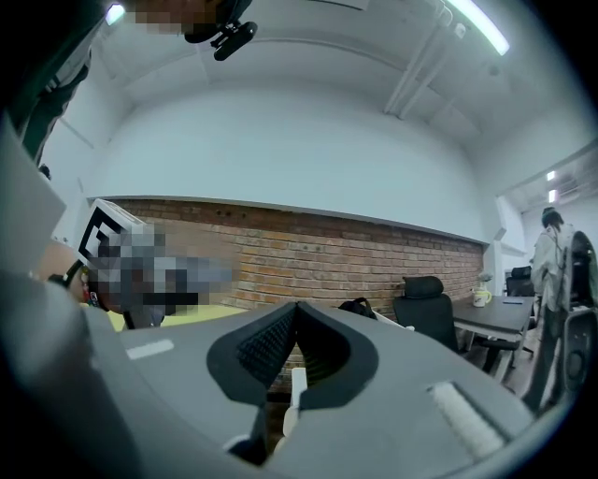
The z-distance from the camera to the point at (352, 183) is 35.8 inches.
Seen from the camera, the point at (364, 198) lies at a depth of 35.3 inches.
From where the picture was taken, the point at (333, 222) is about 38.5 inches away.
Straight-line distance, the point at (339, 221) to the point at (333, 222): 2.0 inches.
The point at (383, 158) is at a depth of 39.2 inches.
From where the picture was taken, the point at (242, 146) is about 35.3 inches away.
The depth of the point at (339, 221) is 38.8 inches.
The straight-line distance between the point at (352, 183) and the point at (242, 146) is 33.1 inches.
